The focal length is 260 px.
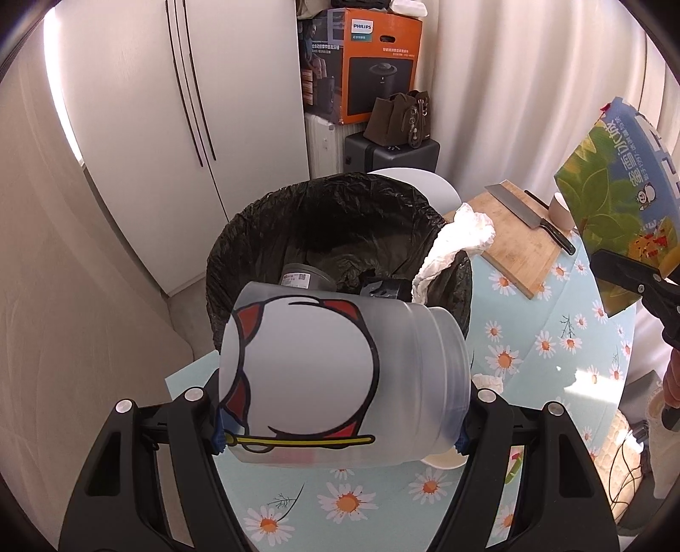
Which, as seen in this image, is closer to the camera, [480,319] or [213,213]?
[480,319]

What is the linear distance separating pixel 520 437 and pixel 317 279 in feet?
0.925

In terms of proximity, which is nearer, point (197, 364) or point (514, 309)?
point (197, 364)

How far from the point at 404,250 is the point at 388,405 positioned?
0.914 ft

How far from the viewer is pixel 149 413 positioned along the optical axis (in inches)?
2.55

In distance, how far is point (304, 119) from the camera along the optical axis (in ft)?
3.683

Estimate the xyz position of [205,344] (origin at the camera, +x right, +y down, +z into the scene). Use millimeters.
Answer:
(-646, 332, 1119)

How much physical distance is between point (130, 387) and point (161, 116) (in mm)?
928

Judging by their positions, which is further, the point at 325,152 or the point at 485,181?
the point at 325,152

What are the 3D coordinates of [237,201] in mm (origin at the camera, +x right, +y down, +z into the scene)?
(-502, -365, 1188)

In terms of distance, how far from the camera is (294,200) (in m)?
0.295

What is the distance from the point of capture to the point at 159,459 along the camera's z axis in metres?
0.371

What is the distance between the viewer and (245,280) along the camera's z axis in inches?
11.25

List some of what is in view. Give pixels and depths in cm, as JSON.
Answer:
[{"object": "crumpled white tissue", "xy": [459, 242], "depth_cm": 21.8}, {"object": "frosted plastic cup", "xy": [335, 373], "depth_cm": 6.5}, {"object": "trash bin", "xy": [340, 237], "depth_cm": 36.1}]

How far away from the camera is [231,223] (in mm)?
246

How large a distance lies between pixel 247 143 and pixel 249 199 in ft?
0.988

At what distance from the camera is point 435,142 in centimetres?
103.5

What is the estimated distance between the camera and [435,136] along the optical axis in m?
1.061
